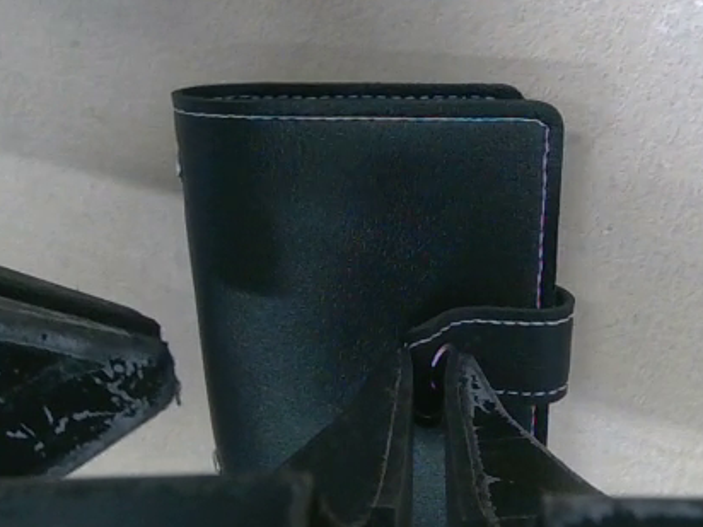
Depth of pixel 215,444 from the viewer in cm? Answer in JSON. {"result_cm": 17.9}
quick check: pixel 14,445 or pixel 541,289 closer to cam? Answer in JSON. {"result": "pixel 14,445"}
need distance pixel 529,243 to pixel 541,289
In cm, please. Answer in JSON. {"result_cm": 1.0}
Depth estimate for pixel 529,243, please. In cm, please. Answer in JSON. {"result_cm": 14.3}
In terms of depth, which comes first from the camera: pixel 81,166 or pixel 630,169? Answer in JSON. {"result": "pixel 630,169"}
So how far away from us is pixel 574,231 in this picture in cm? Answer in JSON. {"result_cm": 15.4}
